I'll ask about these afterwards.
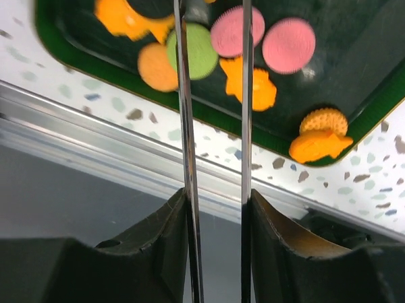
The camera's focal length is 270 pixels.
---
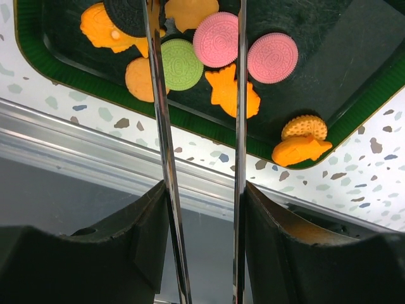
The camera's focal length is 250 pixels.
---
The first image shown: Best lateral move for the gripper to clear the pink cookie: left.
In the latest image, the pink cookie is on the right.
